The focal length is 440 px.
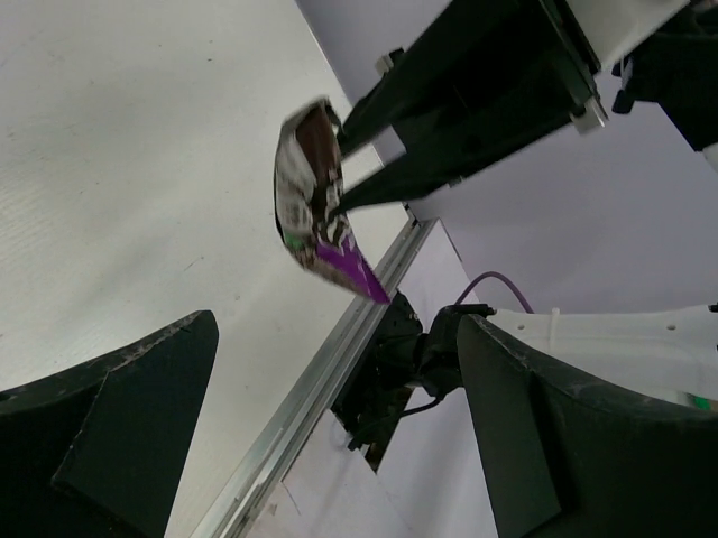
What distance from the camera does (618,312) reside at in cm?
69.8

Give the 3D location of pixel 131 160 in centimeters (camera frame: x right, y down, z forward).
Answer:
(-17.5, -9.0, 34.9)

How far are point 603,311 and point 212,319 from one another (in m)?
0.723

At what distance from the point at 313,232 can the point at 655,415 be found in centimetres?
15.1

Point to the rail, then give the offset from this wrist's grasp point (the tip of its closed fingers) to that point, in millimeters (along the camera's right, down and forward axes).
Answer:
(325,381), offset (-21, 98, 318)

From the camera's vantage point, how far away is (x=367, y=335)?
0.526 metres

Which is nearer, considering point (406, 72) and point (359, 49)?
point (406, 72)

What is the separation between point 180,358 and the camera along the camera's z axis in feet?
0.397

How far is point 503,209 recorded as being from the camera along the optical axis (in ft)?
2.214

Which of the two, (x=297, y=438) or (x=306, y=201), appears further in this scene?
(x=297, y=438)

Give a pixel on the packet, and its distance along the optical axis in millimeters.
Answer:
[314,191], 175 millimeters

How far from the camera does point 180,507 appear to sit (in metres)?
0.329

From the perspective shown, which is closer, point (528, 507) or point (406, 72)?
point (528, 507)

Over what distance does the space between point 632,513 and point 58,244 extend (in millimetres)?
341

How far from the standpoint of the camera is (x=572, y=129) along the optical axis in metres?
0.563

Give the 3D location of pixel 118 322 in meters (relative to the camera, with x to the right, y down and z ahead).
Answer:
(-0.169, 0.036, 0.319)

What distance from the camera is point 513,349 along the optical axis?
0.106m

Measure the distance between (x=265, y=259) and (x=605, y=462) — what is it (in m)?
0.397

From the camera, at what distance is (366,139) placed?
0.193 m
